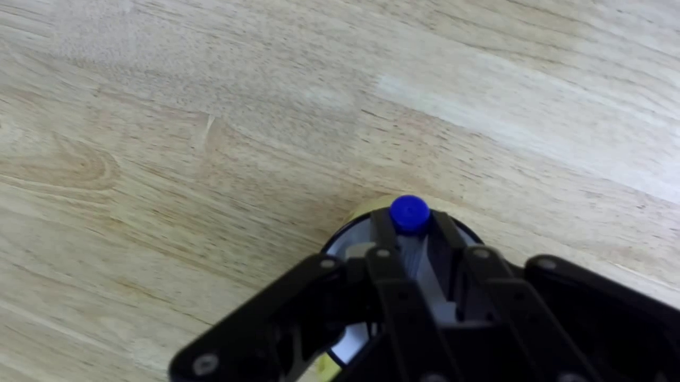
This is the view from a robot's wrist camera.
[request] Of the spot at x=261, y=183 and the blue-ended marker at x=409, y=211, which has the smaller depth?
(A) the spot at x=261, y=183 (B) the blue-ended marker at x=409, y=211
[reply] (B)
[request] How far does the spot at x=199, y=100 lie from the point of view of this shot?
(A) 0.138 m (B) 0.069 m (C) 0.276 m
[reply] (C)
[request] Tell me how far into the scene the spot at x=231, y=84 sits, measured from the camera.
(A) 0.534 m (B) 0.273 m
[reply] (B)
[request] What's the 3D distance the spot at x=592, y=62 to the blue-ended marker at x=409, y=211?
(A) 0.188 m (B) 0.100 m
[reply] (A)
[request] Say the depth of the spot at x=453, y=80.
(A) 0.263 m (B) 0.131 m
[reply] (A)
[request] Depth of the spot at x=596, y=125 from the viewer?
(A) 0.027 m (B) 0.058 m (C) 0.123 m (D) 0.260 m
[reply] (D)
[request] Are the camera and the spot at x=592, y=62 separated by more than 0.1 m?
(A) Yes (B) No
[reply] (A)
